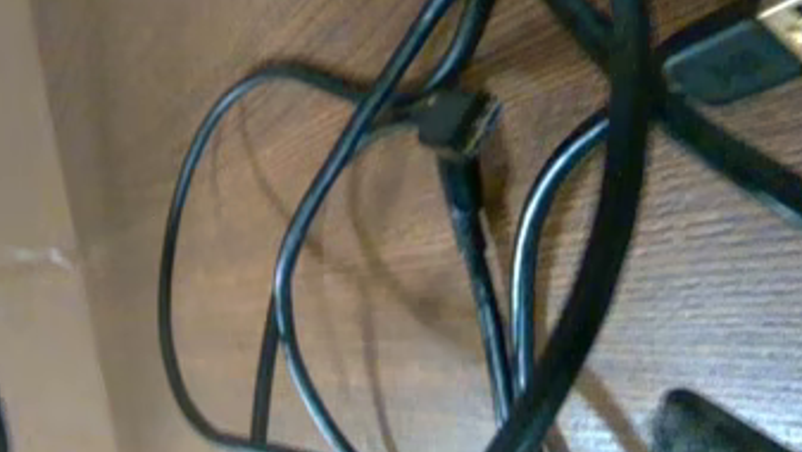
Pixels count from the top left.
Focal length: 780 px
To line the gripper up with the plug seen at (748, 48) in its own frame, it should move 6.6 cm to the right and 3.3 cm up.
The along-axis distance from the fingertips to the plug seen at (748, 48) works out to 4.6 cm.
